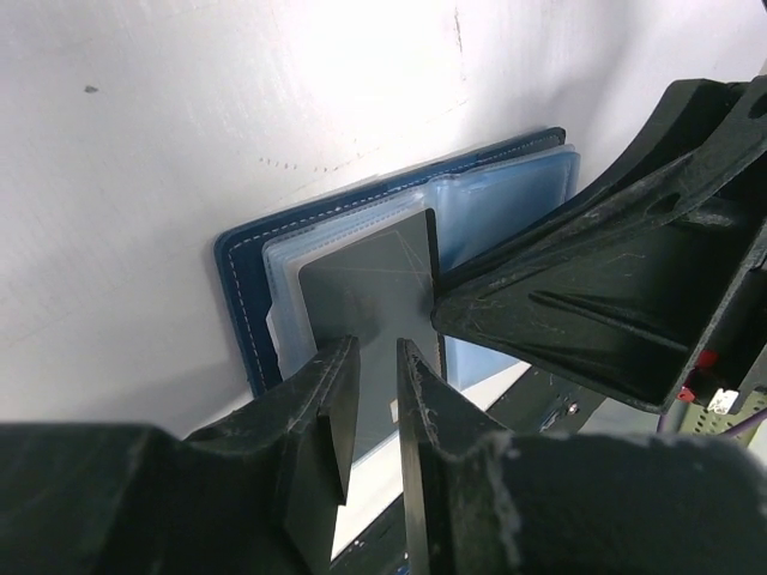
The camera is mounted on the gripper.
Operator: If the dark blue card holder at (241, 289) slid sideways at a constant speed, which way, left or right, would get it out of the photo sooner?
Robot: Left.
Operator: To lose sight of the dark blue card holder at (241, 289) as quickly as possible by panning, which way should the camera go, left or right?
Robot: Right.
